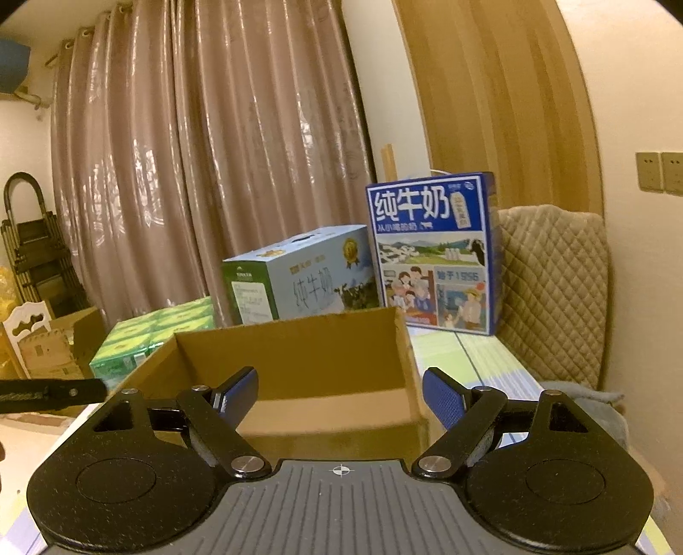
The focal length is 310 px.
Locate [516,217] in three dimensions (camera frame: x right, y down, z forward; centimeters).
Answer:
(36.4, -16.1, 57.9)

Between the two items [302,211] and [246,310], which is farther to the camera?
[302,211]

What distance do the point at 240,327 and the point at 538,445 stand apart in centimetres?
40.0

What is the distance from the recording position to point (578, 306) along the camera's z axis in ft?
1.969

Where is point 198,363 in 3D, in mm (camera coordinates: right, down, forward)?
(-214, 103, 440)

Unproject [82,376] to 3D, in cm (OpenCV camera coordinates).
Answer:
(-95.7, 30.1, 86.6)

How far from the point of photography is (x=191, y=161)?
49.14 inches

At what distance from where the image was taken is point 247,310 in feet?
1.700

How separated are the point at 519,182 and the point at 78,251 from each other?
84.57 inches

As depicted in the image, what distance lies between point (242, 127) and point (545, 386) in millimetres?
1548

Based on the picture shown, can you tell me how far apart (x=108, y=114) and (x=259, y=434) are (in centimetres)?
187.5

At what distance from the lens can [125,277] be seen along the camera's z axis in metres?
1.454

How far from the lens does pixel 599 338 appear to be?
0.609 meters

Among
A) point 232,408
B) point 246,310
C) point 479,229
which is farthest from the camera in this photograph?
point 246,310

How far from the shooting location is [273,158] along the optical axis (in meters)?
1.328

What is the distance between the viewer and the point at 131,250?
1419 millimetres

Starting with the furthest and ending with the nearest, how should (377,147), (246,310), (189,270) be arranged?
(189,270), (377,147), (246,310)

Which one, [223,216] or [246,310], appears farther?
[223,216]

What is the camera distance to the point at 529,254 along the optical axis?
22.89 inches

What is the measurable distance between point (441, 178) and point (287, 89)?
113.5cm

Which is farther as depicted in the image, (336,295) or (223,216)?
(223,216)

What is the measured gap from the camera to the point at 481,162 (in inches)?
22.88

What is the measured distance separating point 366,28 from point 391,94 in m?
0.332
